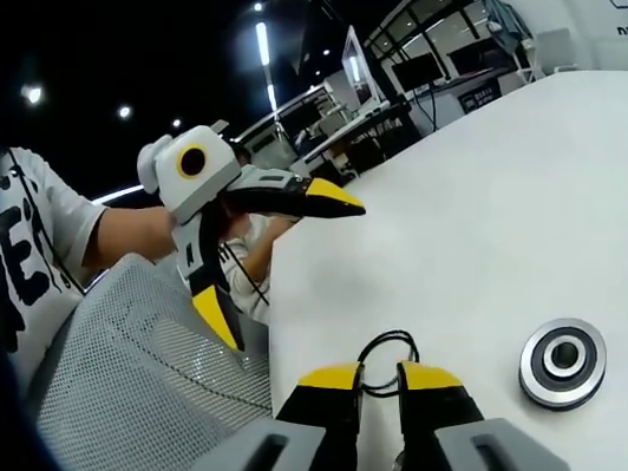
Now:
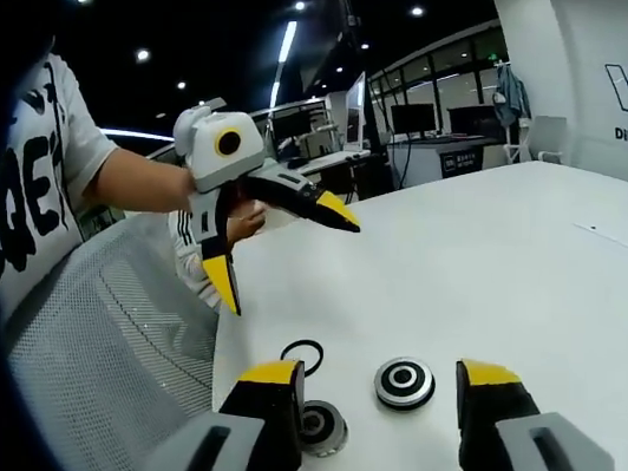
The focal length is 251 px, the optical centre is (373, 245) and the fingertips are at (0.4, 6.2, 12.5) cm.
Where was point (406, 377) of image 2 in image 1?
[570, 356]
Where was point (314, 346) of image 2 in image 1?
[400, 338]
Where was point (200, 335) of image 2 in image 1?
[251, 357]
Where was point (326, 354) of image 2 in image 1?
[419, 344]
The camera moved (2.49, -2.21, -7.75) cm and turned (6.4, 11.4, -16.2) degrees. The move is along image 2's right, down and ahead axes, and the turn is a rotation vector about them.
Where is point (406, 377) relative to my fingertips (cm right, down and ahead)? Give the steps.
Same point in image 1: (570, 356)
Lens distortion: too large to triangulate
Depth: about 15.9 cm
Right of the camera: about 2.4 cm
Down from the camera: about 9.3 cm
Offset = (right, down, depth) - fingertips = (2.4, 9.3, 15.9) - (0.4, 6.2, 12.5) = (2.0, 3.1, 3.4) cm
Between the fingers? no
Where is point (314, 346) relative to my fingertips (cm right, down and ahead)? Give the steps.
Same point in image 1: (400, 338)
Lens distortion: too large to triangulate
Depth: about 22.4 cm
Right of the camera: about -5.7 cm
Down from the camera: about 9.8 cm
Offset = (right, down, depth) - fingertips = (-5.7, 9.8, 22.4) - (0.4, 6.2, 12.5) = (-6.1, 3.6, 9.9) cm
Between the fingers? no
